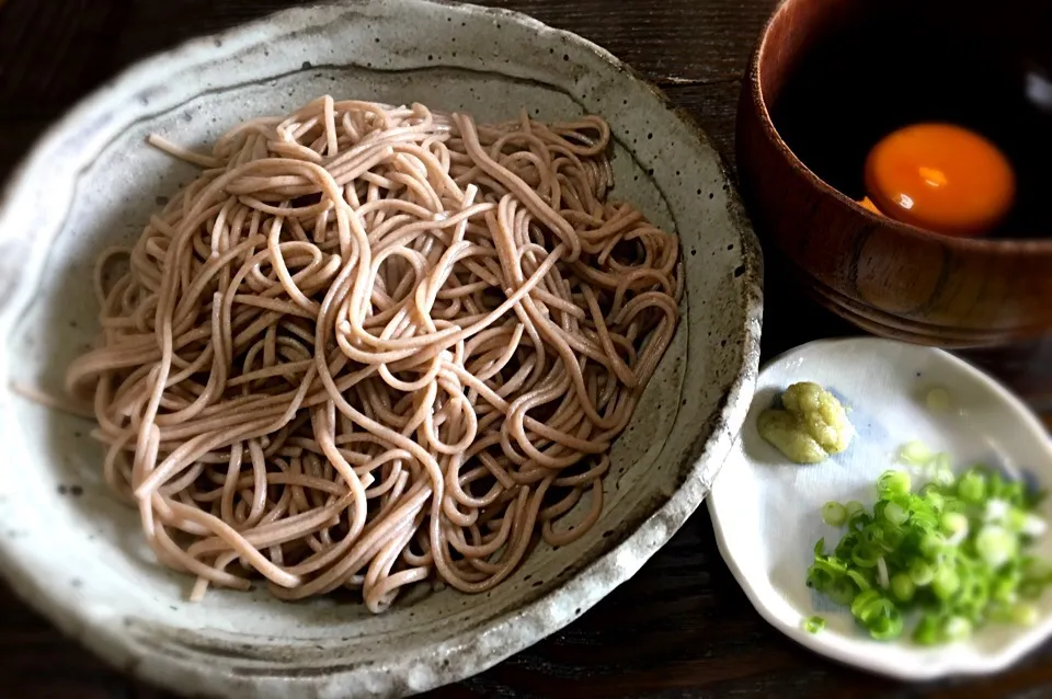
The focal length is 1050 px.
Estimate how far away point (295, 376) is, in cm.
29.3
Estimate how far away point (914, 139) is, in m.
0.315
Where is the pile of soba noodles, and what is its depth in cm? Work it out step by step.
Pixel: (378, 351)
Opposite edges: (106, 443), (676, 241)
Span in pixels = √((676 - 106)² + (443 - 241)²) = 605 px
True span ≈ 17.2 cm
Distance = focal length · true span / span in pixels = 1050 · 17.2 / 605 = 29.9 cm
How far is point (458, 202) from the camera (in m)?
0.318
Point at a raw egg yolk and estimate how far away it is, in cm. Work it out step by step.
Pixel: (940, 179)
Opposite edges: (866, 163), (1015, 194)
Span in pixels = √((1015 - 866)² + (194 - 163)²) = 152 px
True span ≈ 4.4 cm
Distance = focal length · true span / span in pixels = 1050 · 4.4 / 152 = 30.4 cm
